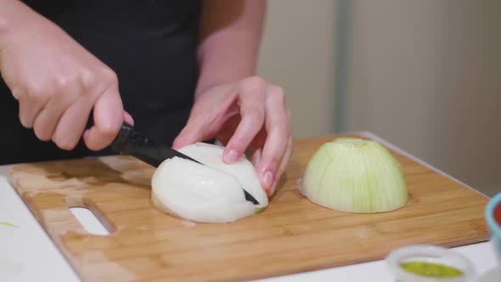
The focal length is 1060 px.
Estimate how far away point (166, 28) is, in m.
1.021
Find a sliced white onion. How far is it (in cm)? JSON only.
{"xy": [206, 186], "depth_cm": 82.1}
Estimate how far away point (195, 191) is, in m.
0.820
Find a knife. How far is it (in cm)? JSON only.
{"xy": [150, 149], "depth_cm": 88.2}
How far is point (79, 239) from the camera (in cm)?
78.4
